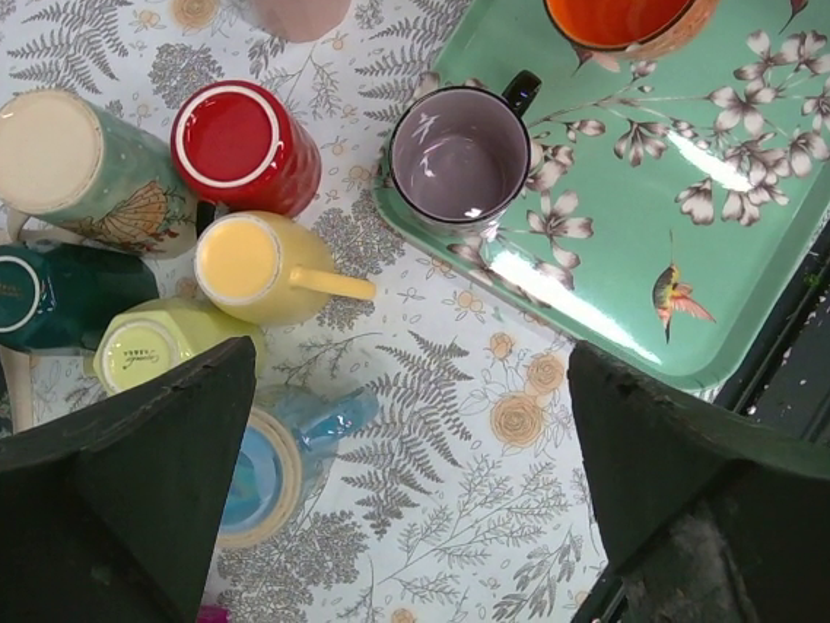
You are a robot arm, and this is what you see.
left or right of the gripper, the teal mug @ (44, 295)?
left
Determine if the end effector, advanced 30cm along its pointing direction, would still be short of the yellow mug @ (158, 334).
No.
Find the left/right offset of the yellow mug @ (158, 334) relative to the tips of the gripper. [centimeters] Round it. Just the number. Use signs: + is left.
15
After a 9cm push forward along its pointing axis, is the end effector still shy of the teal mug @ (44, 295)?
Yes.
